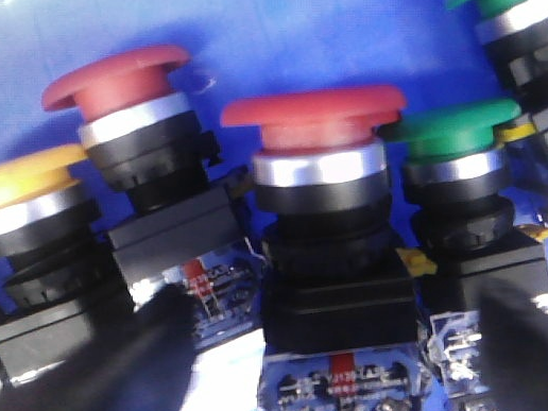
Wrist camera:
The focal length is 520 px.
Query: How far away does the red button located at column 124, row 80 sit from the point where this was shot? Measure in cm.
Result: 12.7 cm
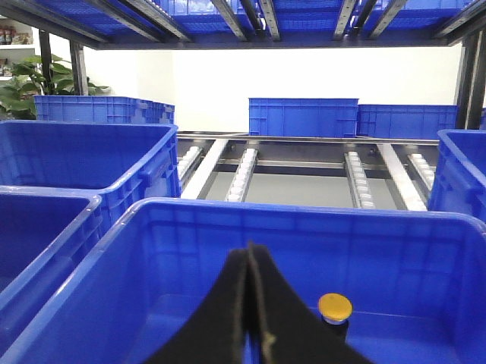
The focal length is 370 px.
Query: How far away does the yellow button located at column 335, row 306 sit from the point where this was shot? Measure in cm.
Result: 43.5 cm
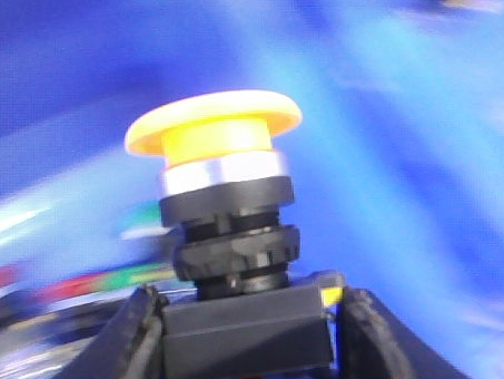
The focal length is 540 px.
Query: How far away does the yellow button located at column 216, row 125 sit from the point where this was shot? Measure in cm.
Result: 10.6 cm
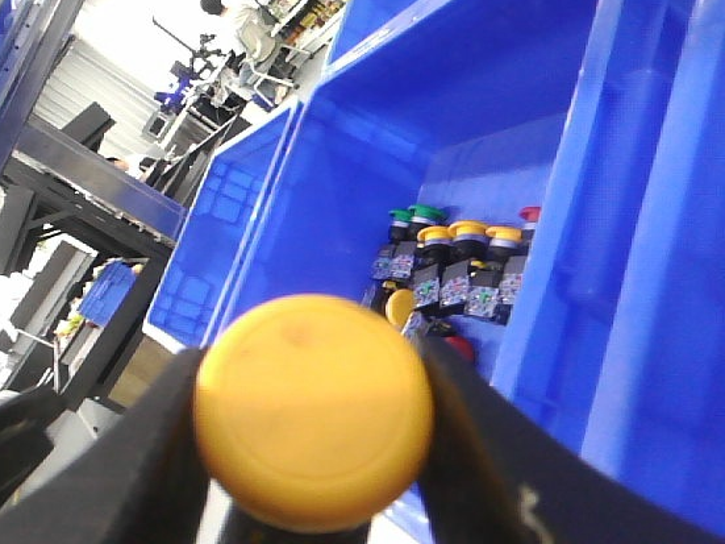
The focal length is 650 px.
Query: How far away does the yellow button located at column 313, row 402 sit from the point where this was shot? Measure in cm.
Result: 10.1 cm
